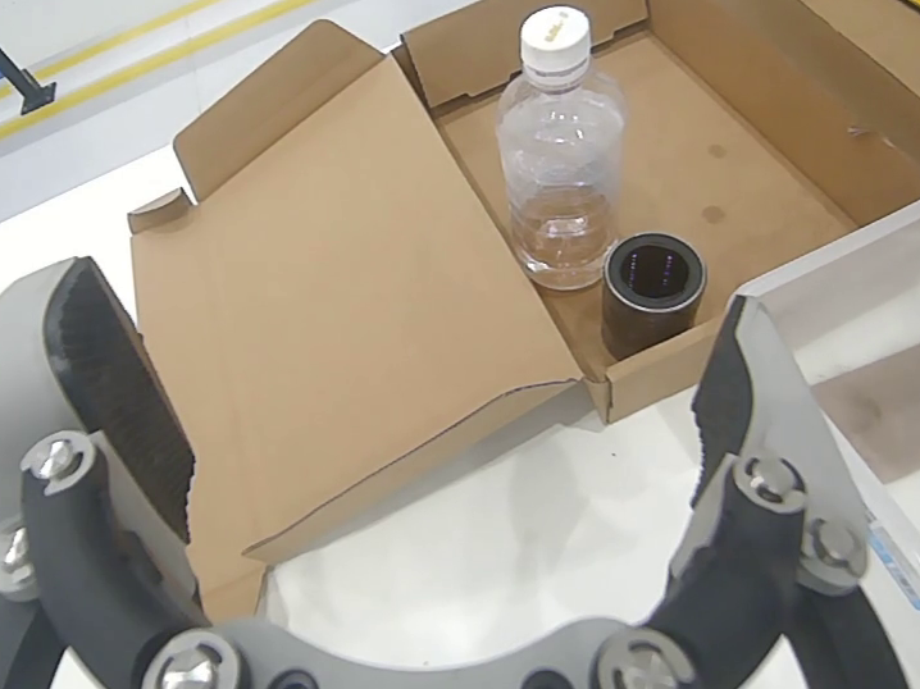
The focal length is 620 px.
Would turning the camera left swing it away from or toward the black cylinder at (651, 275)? away from
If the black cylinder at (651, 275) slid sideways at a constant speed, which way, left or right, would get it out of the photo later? left
